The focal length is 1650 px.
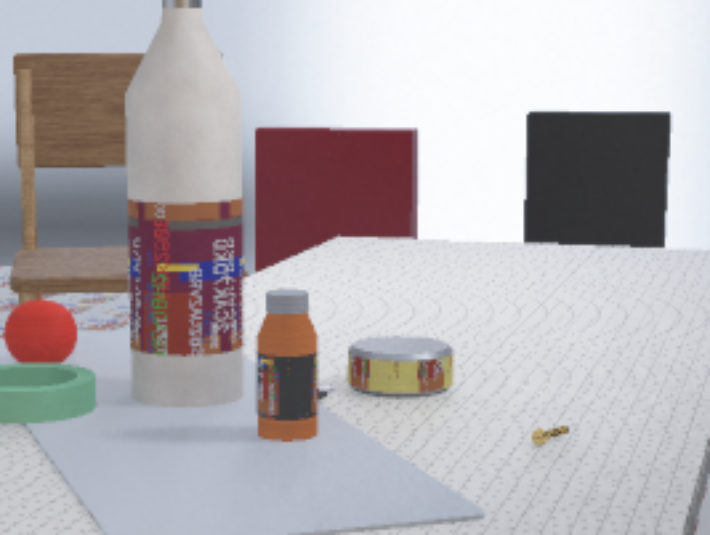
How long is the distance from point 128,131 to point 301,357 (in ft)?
0.764

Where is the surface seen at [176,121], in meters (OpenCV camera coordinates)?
(-0.130, -0.107, 1.210)

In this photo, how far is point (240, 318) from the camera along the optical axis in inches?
49.80

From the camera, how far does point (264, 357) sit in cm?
114.0

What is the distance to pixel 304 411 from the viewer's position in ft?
3.749

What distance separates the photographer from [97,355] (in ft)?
4.719

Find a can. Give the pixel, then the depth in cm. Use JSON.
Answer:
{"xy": [400, 365], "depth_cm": 128.5}

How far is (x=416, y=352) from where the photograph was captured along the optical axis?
50.97 inches

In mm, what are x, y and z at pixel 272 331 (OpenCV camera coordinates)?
(-57, 44, 1136)

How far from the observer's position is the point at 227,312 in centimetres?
124.7

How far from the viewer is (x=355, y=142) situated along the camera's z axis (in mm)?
2978

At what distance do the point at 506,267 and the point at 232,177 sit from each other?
0.811 metres

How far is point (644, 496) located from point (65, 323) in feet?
1.808

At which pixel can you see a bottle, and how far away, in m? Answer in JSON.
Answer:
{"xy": [288, 368], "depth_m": 1.134}

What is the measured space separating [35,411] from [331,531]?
13.14 inches

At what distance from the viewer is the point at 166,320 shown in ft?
4.044
